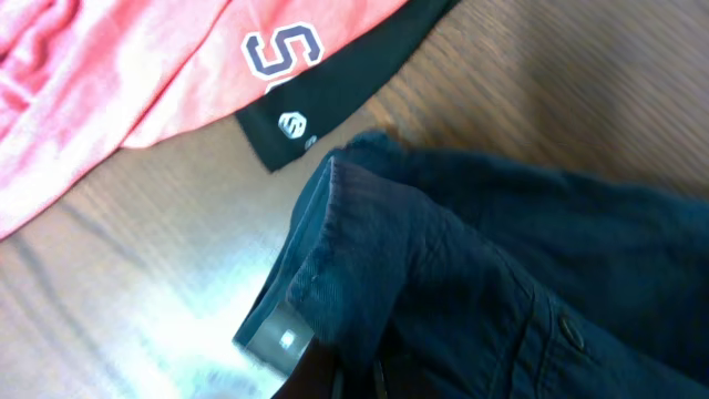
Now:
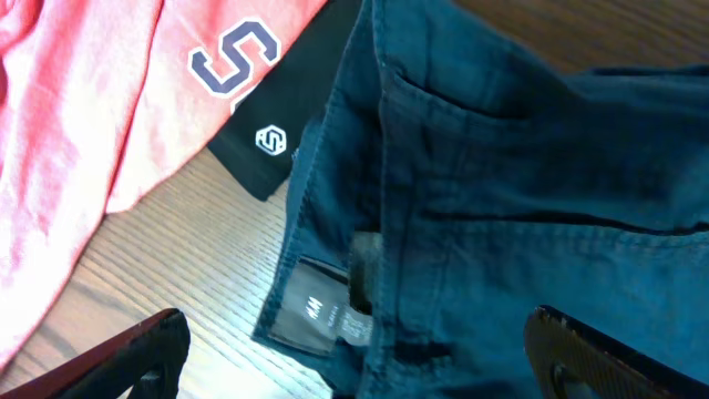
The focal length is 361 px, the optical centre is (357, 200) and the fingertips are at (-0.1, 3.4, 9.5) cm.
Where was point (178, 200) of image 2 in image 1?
[192, 153]
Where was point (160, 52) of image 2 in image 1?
[223, 26]
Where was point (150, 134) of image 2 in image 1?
[189, 89]
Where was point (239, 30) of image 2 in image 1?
[293, 30]
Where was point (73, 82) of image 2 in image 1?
[140, 27]
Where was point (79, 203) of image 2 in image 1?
[102, 129]
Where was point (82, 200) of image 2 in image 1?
[106, 127]
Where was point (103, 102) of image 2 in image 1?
[159, 51]
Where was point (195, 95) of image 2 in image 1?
[240, 69]
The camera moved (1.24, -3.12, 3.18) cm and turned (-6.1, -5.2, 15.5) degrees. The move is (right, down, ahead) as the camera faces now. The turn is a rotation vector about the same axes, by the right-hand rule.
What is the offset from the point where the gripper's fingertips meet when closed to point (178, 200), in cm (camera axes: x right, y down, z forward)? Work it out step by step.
Same point in image 1: (192, 153)
Lens distortion: small
Corrected for the turn = (192, 153) rotated by (6.1, 5.2, -15.5) degrees = (217, 157)
Parallax in y = 157 - 200 = -43 px
Pixels from centre = 157 - 200 = -43 px
Depth = (focal length * move down - pixels from centre * move ahead) / parallax = (361 * (-3.12) - (-43) * 3.18) / (-43) = (-1126.32 - (-136.74)) / (-43) = -989.58 / (-43) = 23.0 cm
Right of the camera = (x - centre x) * depth / focal length = (178 - 357) * 23.0 / 361 = -11.4 cm
Down from the camera = (y - centre y) * depth / focal length = (200 - 200) * 23.0 / 361 = 0.0 cm
Offset = (right, down, depth) - fingertips = (-11.4, 0.0, 23.0) - (-0.1, 3.4, 9.5) = (-11.3, -3.4, 13.5) cm
Between the fingers? no
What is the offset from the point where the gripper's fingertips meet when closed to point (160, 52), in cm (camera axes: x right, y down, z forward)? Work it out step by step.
Same point in image 1: (223, 26)
Lens distortion: small
Corrected for the turn = (223, 26) rotated by (6.1, 5.2, -15.5) degrees = (206, 23)
Parallax in x = 206 - 160 = 46 px
Pixels from centre = 206 - 357 = -151 px
Depth = (focal length * move right - pixels from centre * move ahead) / parallax = (361 * 1.24 - (-151) * 3.18) / 46 = (447.64 - (-480.18)) / 46 = 927.82 / 46 = 20.2 cm
Right of the camera: about -11.2 cm
Down from the camera: about -8.3 cm
Offset = (right, down, depth) - fingertips = (-11.2, -8.3, 20.2) - (-0.1, 3.4, 9.5) = (-11.1, -11.7, 10.7) cm
Between the fingers? no
